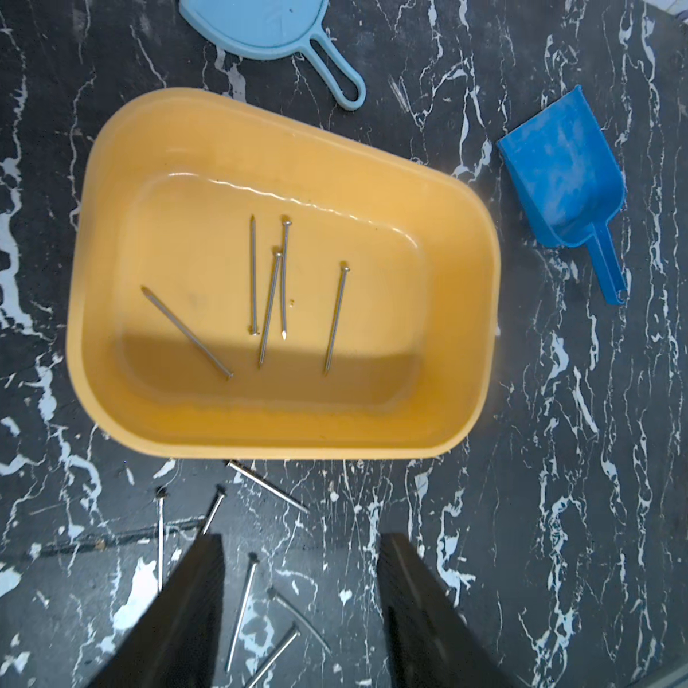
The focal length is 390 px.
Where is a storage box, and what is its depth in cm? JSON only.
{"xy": [100, 239], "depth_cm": 18.2}
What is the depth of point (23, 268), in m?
0.211
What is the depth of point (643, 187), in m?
0.419
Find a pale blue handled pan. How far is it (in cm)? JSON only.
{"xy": [260, 23], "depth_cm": 24.9}
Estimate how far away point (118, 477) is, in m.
0.232
